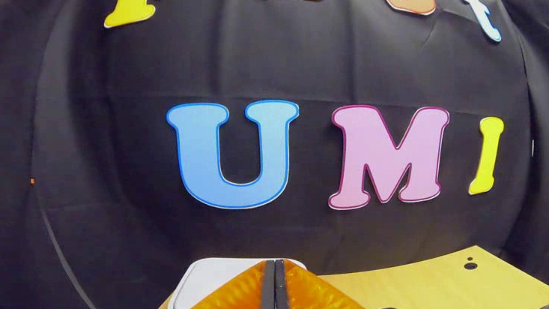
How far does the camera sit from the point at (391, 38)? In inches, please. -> 21.4
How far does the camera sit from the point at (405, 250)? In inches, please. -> 26.5
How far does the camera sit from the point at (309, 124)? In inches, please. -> 23.3
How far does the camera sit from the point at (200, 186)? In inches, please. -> 23.7
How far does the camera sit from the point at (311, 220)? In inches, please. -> 25.1
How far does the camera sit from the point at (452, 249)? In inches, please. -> 27.0
